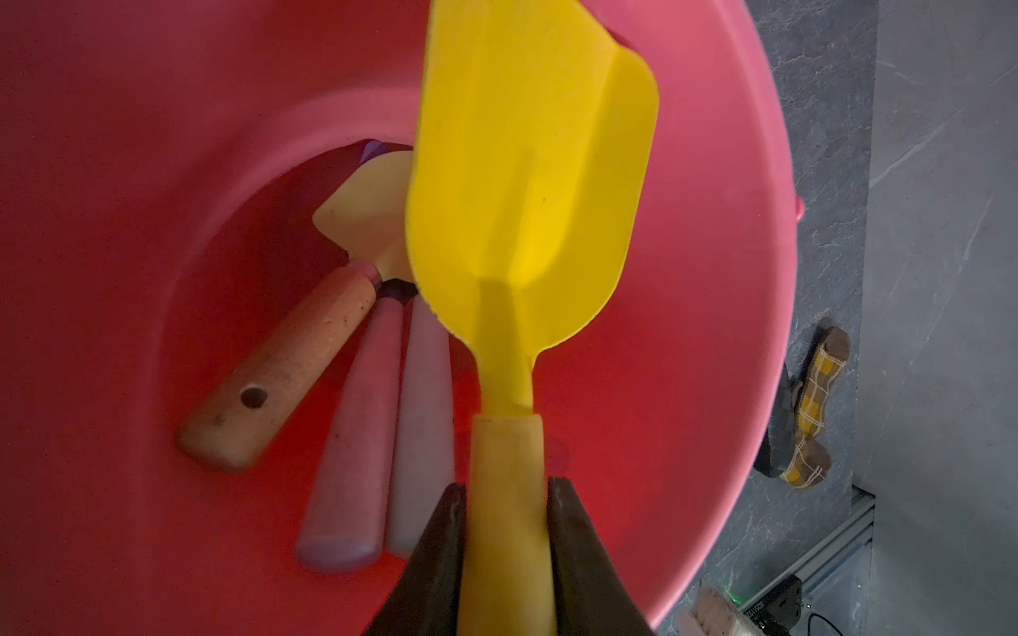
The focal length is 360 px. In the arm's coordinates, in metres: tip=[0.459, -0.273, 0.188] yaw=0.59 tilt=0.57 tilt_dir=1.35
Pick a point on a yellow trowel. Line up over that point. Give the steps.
Yellow trowel: at (538, 100)
Where the gripper would land: (406, 361)
Offset right in the image ≈ 0.018 m
Offset up in the image ≈ 0.108 m
Image right, in the arm's axes = (cos(yaw), sin(yaw)) = (cos(0.59), sin(0.59)) = (0.831, 0.556)
Image up, in the arm's axes = (-sin(yaw), cos(yaw)) = (-0.556, 0.831)
Move = offset right × image right + offset up × image up = 0.018 × (0.831, 0.556) + 0.108 × (-0.556, 0.831) = (-0.045, 0.100) m
New position = tip + move = (0.459, -0.273) + (-0.045, 0.100) = (0.414, -0.173) m
Distance to move = √((-0.045)² + 0.100²) = 0.110 m
Lined up before the move (within 0.02 m)? 0.110 ≥ 0.02, so no
